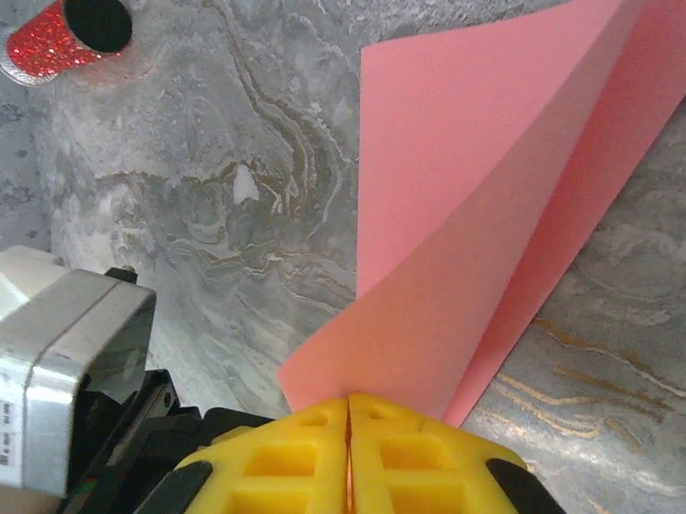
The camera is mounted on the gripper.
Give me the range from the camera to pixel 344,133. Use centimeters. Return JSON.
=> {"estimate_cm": 14}
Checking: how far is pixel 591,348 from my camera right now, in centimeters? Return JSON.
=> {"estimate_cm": 9}
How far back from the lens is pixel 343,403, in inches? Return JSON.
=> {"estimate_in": 3}
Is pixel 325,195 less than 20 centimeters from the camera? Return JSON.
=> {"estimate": true}
